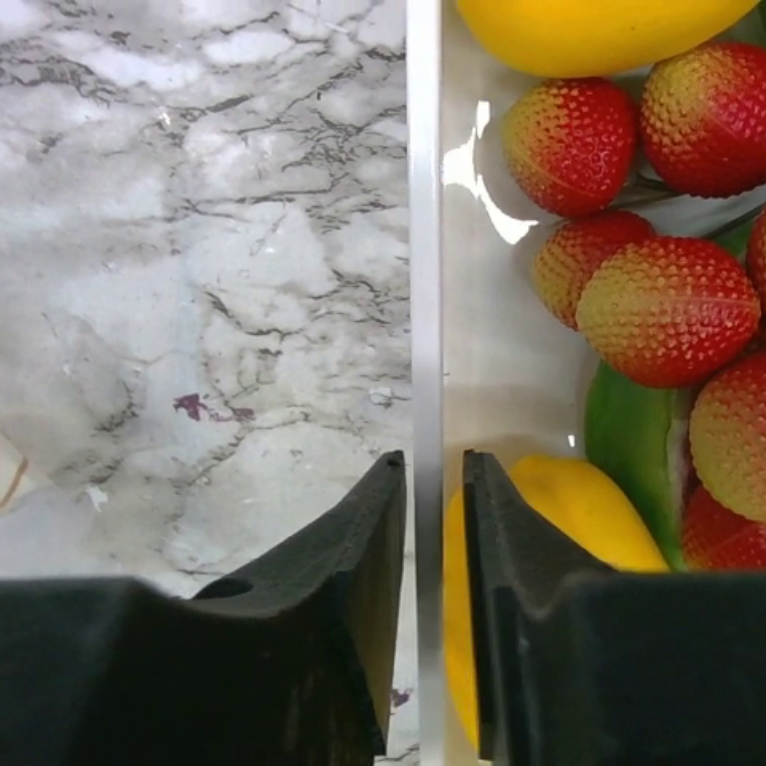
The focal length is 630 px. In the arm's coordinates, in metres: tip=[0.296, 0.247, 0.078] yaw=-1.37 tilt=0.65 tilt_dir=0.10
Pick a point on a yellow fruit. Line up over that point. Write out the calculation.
Yellow fruit: at (544, 39)
Going straight down, the gripper lands at: (438, 469)
Error right in the image ≈ 0.027 m
Error up in the image ≈ 0.096 m
Image right, in the arm's axes = (cos(yaw), sin(yaw)) = (cos(-1.37), sin(-1.37)) = (0.199, -0.980)
Image up, in the arm's axes = (-sin(yaw), cos(yaw)) = (0.980, 0.199)
Move = error right × image right + error up × image up = 0.027 × (0.199, -0.980) + 0.096 × (0.980, 0.199) = (0.099, -0.007) m
New position = tip + move = (0.296, 0.247) + (0.099, -0.007) = (0.395, 0.240) m
Length of the move = √(0.099² + (-0.007)²) = 0.099 m
Lined up to begin with (within 0.02 m)? 0.099 ≥ 0.02, so no
